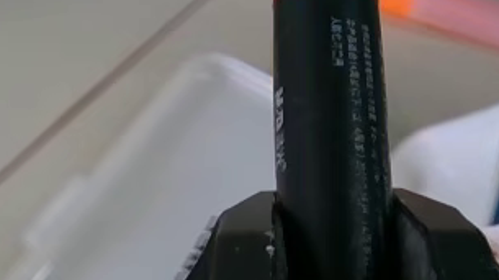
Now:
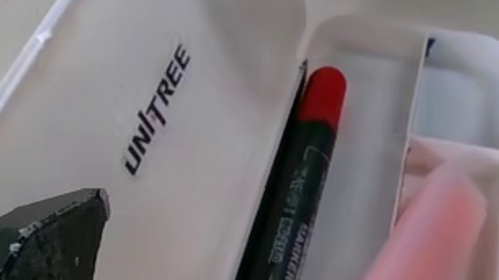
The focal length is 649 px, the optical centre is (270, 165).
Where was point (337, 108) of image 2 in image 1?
out of view
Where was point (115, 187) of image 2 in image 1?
out of view
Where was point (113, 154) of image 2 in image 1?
out of view
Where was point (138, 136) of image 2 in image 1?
out of view
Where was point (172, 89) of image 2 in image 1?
out of view
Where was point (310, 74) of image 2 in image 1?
hidden
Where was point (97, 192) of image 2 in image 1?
on the gripper
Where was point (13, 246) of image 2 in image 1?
on the gripper
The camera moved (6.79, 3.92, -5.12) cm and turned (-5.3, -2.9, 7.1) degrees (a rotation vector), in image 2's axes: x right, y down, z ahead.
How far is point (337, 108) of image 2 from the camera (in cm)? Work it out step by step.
In image 1: out of view, so can't triangulate
Estimated depth: about 25.4 cm
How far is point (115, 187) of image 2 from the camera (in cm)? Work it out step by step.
In image 1: out of view, so can't triangulate
Estimated depth: about 18.5 cm
